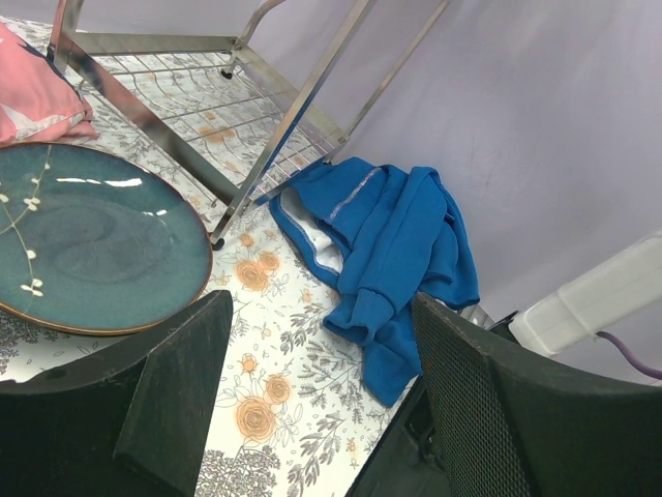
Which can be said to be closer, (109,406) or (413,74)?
(109,406)

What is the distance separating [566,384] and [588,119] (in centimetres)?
69.8

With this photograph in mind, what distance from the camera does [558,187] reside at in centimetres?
66.3

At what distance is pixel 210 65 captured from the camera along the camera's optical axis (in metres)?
0.769

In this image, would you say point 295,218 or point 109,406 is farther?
point 295,218

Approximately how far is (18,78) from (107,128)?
0.118m

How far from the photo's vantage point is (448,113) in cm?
70.4

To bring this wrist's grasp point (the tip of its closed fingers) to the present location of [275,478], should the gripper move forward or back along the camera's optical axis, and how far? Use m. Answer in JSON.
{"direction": "forward", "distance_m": 0.198}

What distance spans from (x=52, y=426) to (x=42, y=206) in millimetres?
376

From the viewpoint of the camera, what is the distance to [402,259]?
554 mm

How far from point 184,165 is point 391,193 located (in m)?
0.345

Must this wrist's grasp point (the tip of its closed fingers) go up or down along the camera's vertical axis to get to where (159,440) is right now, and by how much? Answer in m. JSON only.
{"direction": "down", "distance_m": 0.023}

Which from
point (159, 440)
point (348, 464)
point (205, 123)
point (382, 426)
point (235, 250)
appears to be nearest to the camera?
point (159, 440)

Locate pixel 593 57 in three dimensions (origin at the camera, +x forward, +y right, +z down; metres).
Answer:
(0.589, 0.398, -0.286)

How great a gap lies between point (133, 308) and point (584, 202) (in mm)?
675

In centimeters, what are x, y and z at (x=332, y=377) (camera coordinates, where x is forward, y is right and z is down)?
(45.9, 1.1, 14.1)

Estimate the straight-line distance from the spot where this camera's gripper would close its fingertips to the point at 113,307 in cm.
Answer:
25.0

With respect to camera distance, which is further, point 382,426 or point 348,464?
point 382,426

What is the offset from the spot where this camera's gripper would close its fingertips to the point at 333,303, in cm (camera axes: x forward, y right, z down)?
(39.4, 1.6, 5.1)

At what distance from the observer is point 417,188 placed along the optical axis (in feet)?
2.156

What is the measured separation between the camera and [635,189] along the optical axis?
61.6cm

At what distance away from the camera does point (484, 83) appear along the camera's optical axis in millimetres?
663

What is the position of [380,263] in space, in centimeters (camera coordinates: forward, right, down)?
(53.4, 7.5, 1.5)

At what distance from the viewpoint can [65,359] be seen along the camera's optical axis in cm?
30.9

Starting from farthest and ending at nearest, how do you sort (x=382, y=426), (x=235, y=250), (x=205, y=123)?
(x=205, y=123) → (x=235, y=250) → (x=382, y=426)

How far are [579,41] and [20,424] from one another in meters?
0.759

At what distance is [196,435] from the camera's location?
111 millimetres
